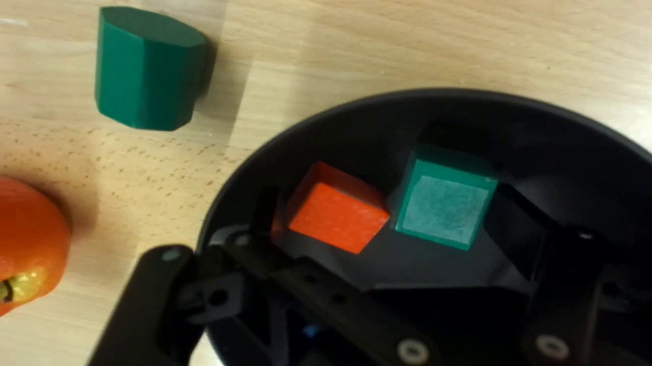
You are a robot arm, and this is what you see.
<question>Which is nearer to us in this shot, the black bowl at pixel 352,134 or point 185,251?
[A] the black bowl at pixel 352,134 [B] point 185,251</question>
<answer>B</answer>
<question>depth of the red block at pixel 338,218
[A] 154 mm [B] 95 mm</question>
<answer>A</answer>
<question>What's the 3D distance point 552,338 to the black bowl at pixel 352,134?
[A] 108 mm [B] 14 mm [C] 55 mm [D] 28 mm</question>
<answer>A</answer>
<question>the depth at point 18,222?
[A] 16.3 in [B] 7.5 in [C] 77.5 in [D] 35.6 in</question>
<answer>B</answer>
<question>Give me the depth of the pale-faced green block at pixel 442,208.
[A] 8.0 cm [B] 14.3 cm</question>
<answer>B</answer>
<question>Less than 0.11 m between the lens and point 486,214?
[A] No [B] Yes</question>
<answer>A</answer>
